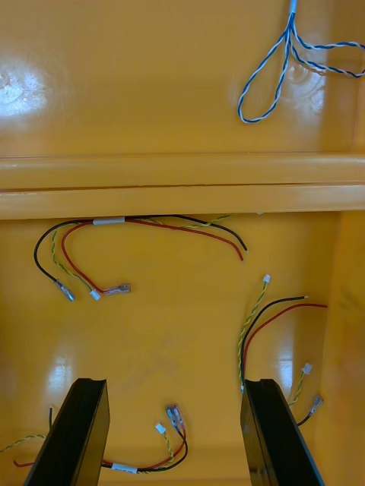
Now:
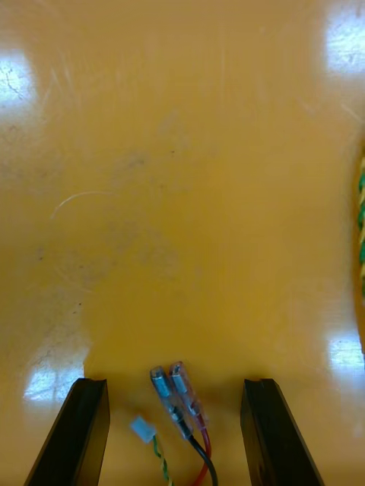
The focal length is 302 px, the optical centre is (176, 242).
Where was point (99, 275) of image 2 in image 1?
[150, 373]
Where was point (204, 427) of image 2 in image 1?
[184, 427]
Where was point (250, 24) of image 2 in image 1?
[205, 307]
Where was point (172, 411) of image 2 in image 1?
[173, 422]
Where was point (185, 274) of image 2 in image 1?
[180, 374]
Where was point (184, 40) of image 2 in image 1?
[185, 309]
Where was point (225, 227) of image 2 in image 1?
[194, 361]
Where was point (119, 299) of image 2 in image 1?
[156, 381]
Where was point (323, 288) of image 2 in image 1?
[227, 380]
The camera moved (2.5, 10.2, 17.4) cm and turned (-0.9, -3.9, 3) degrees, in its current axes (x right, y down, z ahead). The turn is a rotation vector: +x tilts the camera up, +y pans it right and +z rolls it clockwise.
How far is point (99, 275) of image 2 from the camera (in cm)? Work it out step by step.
Match in image 1: (150, 373)
Lens distortion: small
Without the rotation = (150, 373) rotated by (0.9, 3.9, -3) degrees = (177, 368)
Parallax in y = 368 - 275 = 93 px
Pixels from centre = 368 - 242 = 126 px
Depth = (focal length · move down - pixels from centre · move ahead) / parallax = (302 · 10.2 - 126 · 17.4) / 93 = (3080.4 - 2192.4) / 93 = 888 / 93 = 9.5 cm
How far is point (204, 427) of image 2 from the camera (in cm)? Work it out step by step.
Match in image 1: (184, 427)
Lens distortion: small
Without the rotation = (184, 427) rotated by (0.9, 3.9, -3) degrees = (214, 420)
Parallax in x = 214 - 204 = 10 px
Pixels from centre = 214 - 176 = 38 px
Depth = (focal length · move right - pixels from centre · move ahead) / parallax = (302 · 2.5 - 38 · 17.4) / 10 = (755 - 661.2) / 10 = 93.8 / 10 = 9.4 cm
